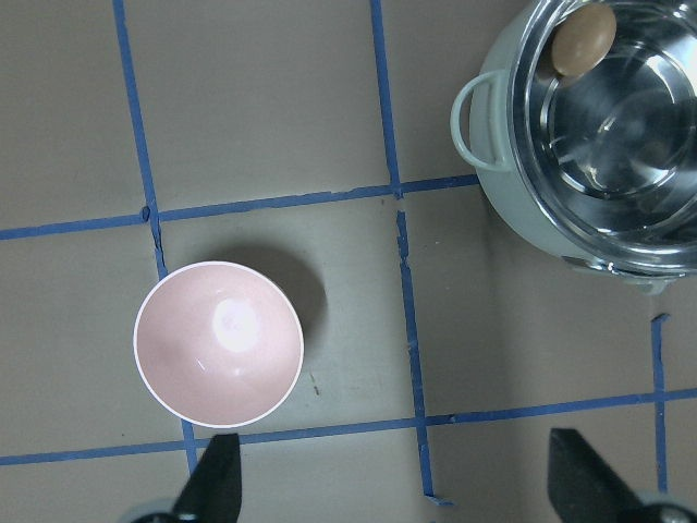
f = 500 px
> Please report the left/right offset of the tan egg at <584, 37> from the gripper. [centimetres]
16.6 centimetres right
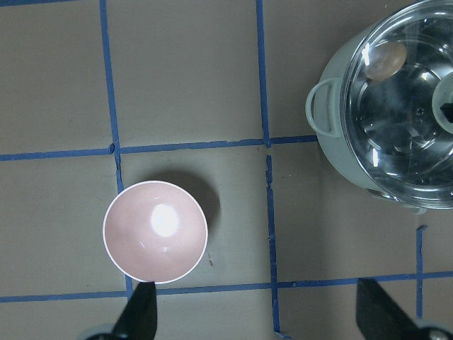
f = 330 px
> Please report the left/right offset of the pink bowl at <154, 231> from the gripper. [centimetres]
13.4 centimetres left
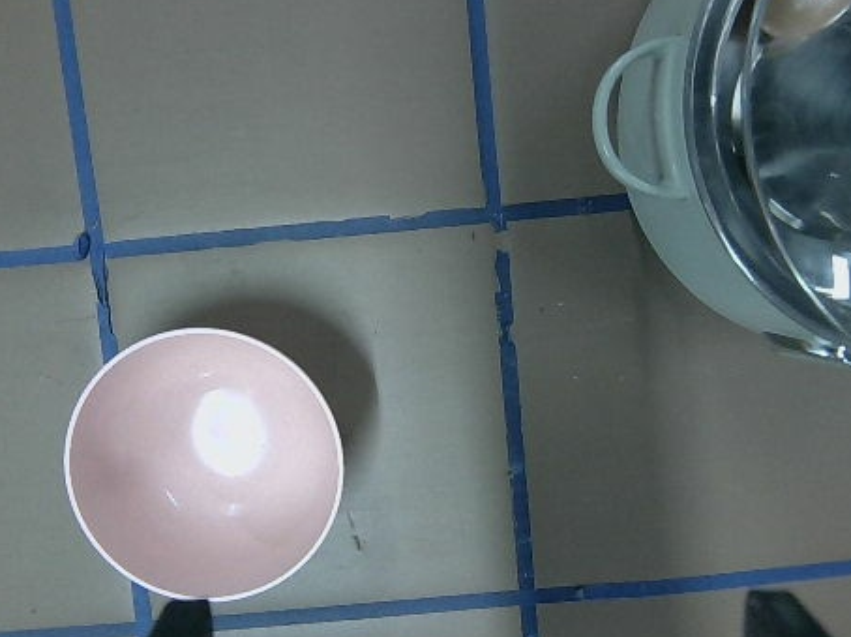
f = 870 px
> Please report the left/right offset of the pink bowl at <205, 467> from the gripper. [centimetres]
13.6 centimetres left
